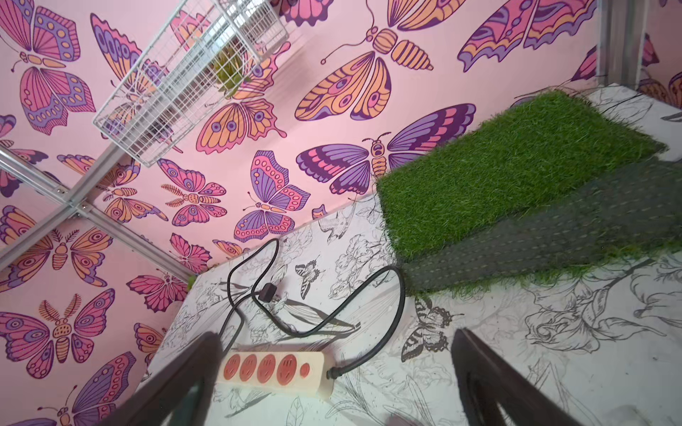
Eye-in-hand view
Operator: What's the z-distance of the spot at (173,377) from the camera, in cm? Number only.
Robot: 7.1
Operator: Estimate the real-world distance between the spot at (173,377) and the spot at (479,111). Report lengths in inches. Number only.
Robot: 21.8
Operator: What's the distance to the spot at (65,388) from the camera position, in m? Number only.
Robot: 0.572
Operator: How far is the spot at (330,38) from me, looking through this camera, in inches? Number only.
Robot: 16.3
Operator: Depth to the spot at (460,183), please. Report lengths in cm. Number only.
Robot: 39.6
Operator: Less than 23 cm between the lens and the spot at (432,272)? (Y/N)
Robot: N
